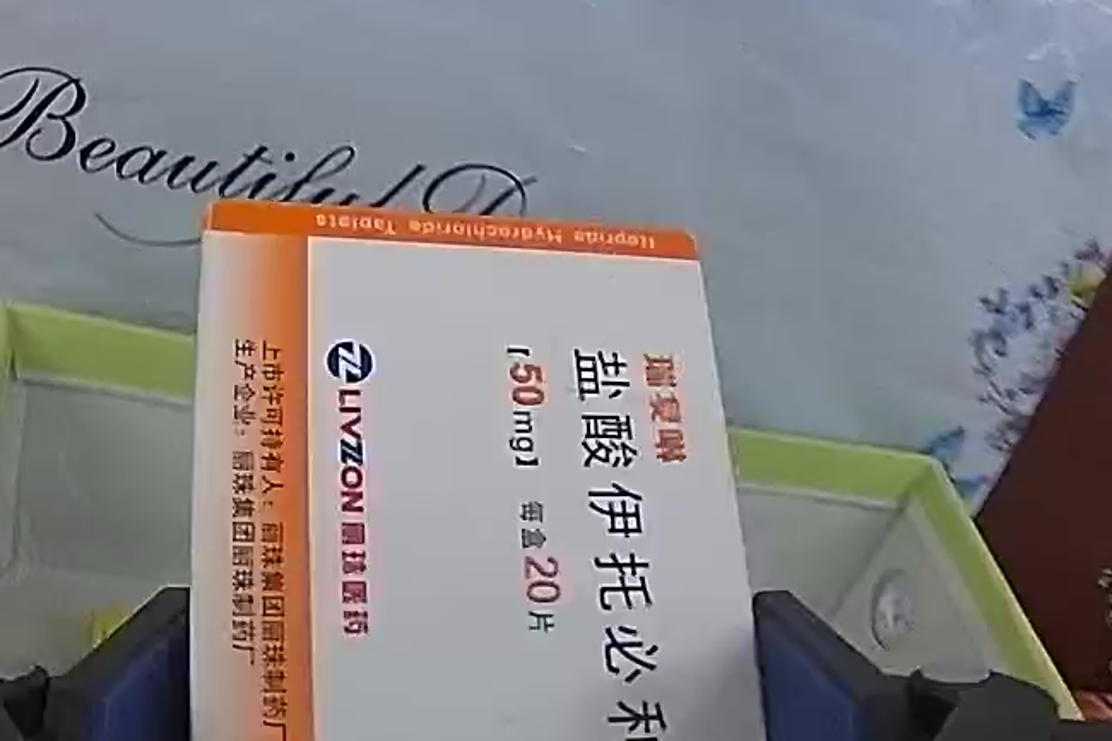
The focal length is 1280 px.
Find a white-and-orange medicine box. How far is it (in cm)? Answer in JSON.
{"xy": [478, 733], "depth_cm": 12.4}
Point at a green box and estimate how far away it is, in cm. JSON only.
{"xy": [69, 493], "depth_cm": 33.1}
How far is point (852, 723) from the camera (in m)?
0.109
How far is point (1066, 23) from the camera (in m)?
0.317
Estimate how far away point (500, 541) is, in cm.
13.5
